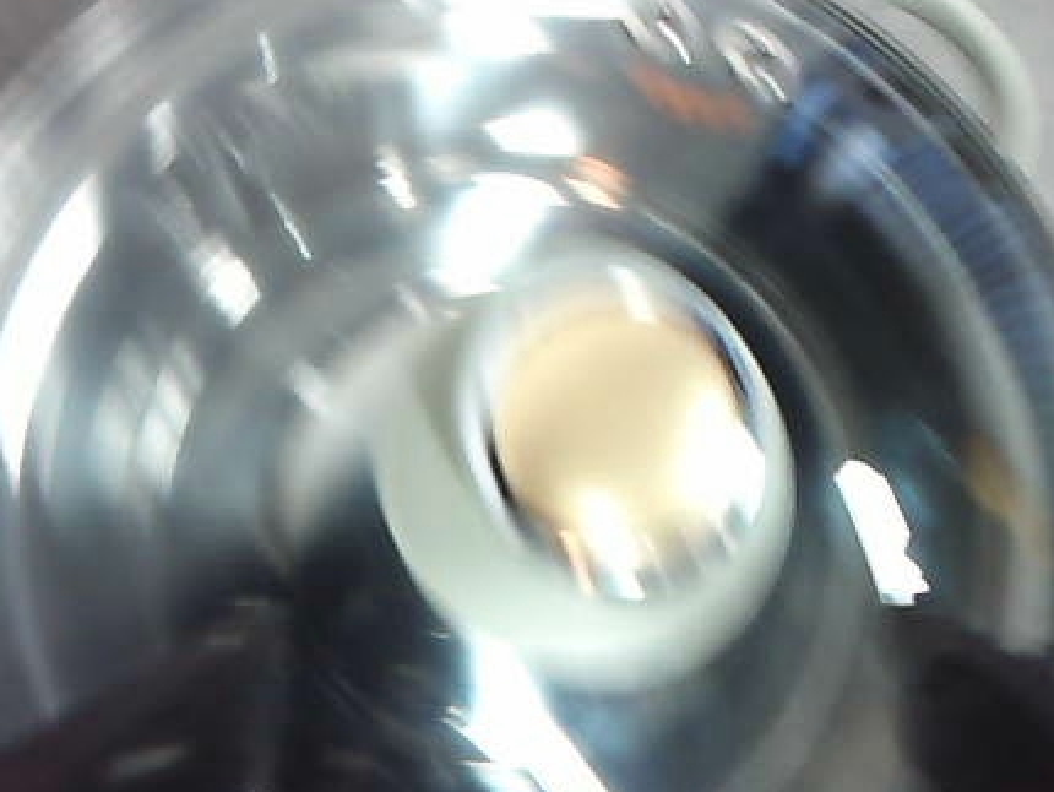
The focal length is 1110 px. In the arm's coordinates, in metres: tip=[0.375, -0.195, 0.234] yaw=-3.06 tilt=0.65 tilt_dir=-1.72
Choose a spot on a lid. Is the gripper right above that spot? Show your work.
Lid: pixel (594, 469)
Going straight down, the gripper lands at: (466, 689)
Offset right in the image ≈ 0.006 m
Offset up in the image ≈ 0.027 m
Image right, in the arm's axes = (cos(yaw), sin(yaw)) = (cos(-3.06), sin(-3.06)) = (-0.997, -0.082)
Image up, in the arm's axes = (-sin(yaw), cos(yaw)) = (0.082, -0.997)
Move = offset right × image right + offset up × image up = 0.006 × (-0.997, -0.082) + 0.027 × (0.082, -0.997) = (-0.004, -0.027) m
Target = tip + move = (0.375, -0.195) + (-0.004, -0.027) = (0.371, -0.222) m
Length of the move = √((-0.004)² + (-0.027)²) = 0.027 m
Lined up (within 0.02 m)? 0.027 ≥ 0.02, so no
